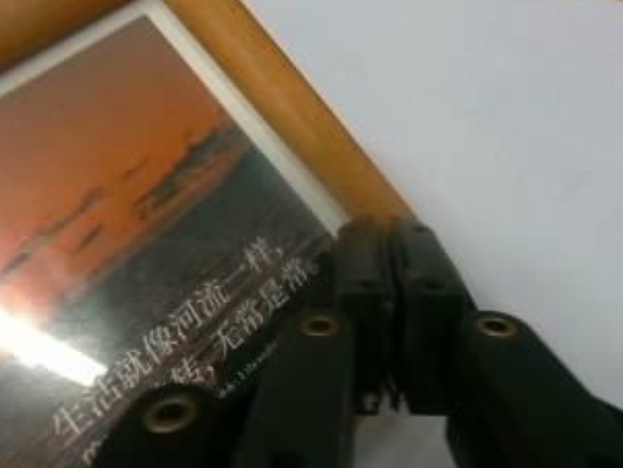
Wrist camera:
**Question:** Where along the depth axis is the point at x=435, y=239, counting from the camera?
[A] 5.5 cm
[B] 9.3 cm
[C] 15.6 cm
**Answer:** [B] 9.3 cm

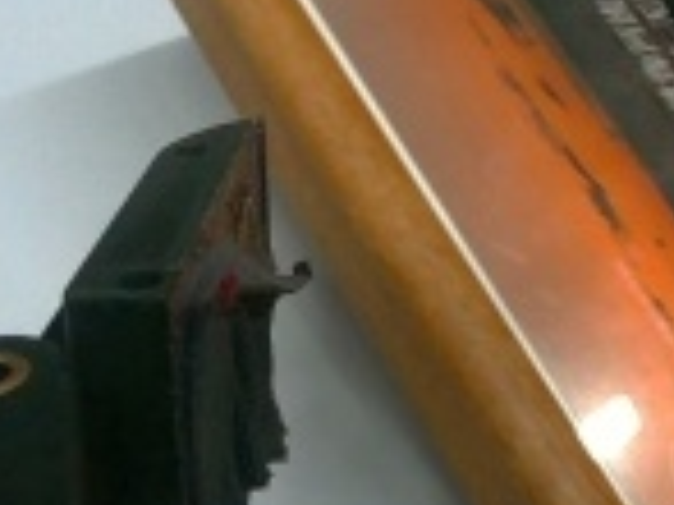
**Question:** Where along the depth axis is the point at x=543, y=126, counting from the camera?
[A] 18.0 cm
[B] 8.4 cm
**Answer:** [A] 18.0 cm

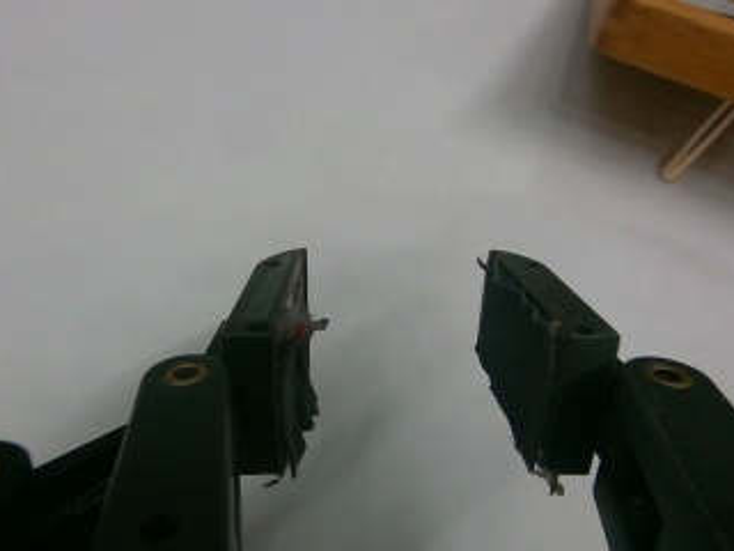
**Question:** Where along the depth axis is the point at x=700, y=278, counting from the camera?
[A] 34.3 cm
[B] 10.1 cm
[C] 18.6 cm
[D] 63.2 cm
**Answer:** [C] 18.6 cm

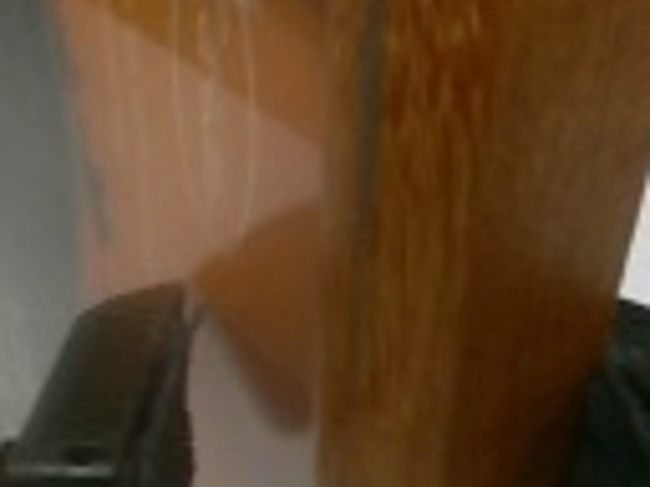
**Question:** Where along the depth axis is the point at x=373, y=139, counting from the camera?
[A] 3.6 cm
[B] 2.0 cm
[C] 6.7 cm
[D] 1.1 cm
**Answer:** [C] 6.7 cm

